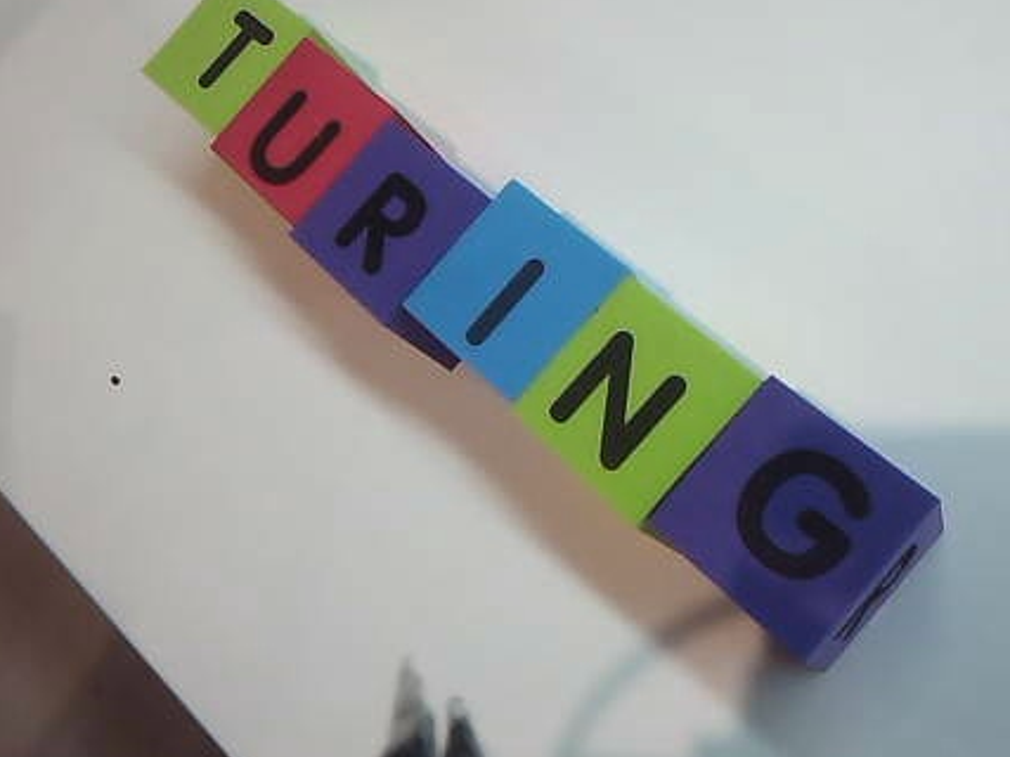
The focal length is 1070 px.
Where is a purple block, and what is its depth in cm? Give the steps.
Location: (793, 512)
Opposite edges: (733, 597), (864, 444)
Span in the image = √((864 − 733)² + (597 − 444)²) = 201 px
Actual span ≈ 4.9 cm
Depth = focal length × actual span ÷ span in the image = 1070 × 4.9 ÷ 201 = 26.1 cm
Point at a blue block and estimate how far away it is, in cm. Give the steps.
Location: (526, 275)
Opposite edges: (459, 353), (571, 225)
Span in the image = √((571 − 459)² + (353 − 225)²) = 170 px
Actual span ≈ 4.9 cm
Depth = focal length × actual span ÷ span in the image = 1070 × 4.9 ÷ 170 = 30.8 cm
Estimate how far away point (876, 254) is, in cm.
32.7
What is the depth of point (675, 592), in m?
0.32
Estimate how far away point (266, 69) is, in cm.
37.0
